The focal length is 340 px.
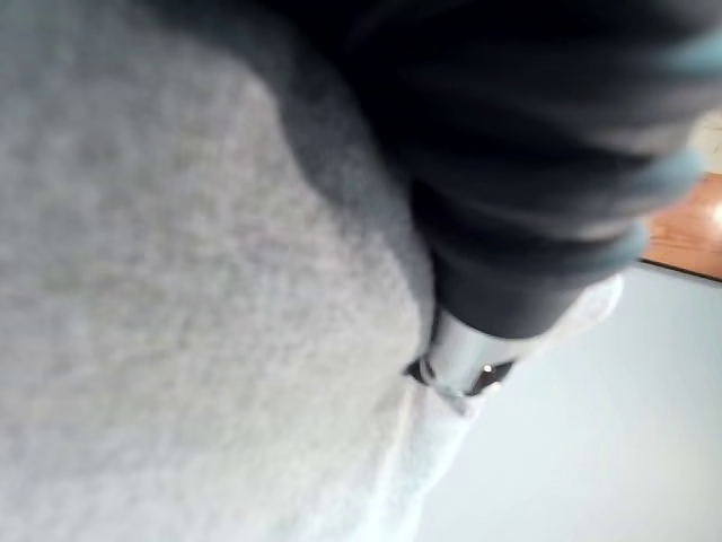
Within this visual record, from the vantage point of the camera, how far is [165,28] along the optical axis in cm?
4.2

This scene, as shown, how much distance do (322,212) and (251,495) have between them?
0.059 m

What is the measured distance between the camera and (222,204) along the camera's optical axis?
2.02 inches

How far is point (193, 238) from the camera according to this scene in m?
0.051

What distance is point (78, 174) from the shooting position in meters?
0.042

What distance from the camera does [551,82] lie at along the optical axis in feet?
0.134

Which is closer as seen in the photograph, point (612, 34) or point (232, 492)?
point (612, 34)

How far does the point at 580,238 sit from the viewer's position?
52mm

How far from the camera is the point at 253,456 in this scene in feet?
0.222

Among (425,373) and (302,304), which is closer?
(302,304)

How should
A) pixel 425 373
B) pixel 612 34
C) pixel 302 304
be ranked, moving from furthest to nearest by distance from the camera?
pixel 425 373 → pixel 302 304 → pixel 612 34

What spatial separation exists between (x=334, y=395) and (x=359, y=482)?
35 millimetres

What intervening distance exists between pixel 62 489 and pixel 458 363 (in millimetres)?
74

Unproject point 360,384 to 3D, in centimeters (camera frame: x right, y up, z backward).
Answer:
(-0.2, -2.4, -7.9)

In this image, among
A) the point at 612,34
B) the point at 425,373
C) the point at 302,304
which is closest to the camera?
the point at 612,34

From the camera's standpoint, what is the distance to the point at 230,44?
46mm

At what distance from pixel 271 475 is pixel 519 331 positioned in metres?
0.061

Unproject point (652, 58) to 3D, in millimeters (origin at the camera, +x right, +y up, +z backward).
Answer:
(31, 24, -37)

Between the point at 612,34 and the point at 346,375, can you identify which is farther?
the point at 346,375

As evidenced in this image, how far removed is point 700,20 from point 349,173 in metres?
0.047

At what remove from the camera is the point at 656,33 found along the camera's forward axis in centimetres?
3.6

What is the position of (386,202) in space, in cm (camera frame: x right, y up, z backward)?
(0.3, 1.5, -6.5)
